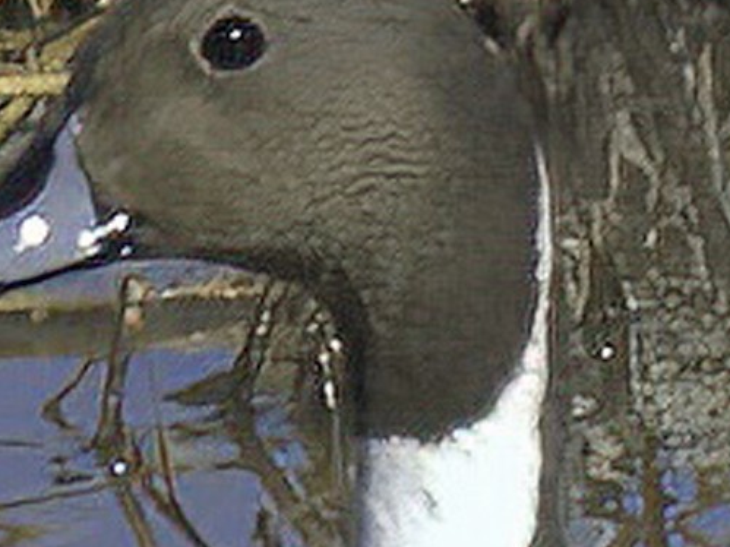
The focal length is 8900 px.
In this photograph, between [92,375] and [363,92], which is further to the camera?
[92,375]

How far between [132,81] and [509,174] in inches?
11.8

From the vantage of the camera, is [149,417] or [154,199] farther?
[149,417]

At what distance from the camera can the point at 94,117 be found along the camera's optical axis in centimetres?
668

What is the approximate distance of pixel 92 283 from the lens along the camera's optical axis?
33.8 feet

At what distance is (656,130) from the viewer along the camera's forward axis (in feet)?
39.0

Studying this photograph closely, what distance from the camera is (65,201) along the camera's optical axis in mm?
6704

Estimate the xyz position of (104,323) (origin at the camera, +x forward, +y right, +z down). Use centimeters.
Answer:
(1025, -30, 6)

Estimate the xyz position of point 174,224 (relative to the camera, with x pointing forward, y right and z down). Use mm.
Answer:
(6718, -143, -37)

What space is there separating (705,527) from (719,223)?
213 cm

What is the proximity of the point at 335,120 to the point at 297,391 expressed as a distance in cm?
312

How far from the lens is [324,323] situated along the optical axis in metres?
9.60

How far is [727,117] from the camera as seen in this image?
12.0 meters

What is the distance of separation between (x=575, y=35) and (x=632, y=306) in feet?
6.69

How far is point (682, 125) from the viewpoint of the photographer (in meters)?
12.0

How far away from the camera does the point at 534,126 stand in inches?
264

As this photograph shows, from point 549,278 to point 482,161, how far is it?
15 cm

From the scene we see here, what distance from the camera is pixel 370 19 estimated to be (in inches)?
259

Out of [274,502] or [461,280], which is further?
[274,502]

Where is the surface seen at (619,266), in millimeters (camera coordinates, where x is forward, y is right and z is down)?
(10623, 304, -8)

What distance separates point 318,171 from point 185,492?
8.92 ft
